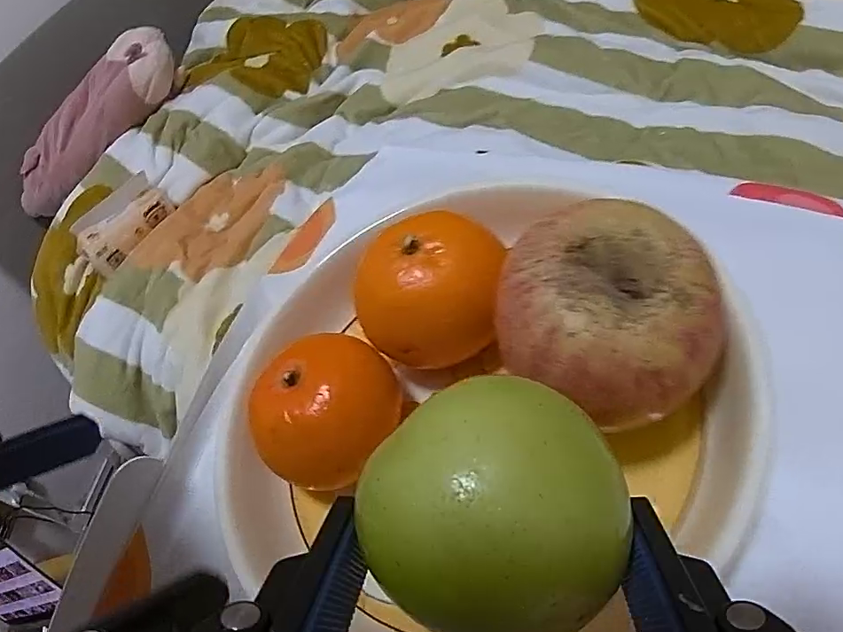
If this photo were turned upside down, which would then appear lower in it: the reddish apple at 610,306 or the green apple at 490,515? The reddish apple
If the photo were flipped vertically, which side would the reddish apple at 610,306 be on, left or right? Right
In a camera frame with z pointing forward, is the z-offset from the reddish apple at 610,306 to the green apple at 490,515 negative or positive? Negative
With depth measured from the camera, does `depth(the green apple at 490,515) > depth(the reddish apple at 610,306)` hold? No
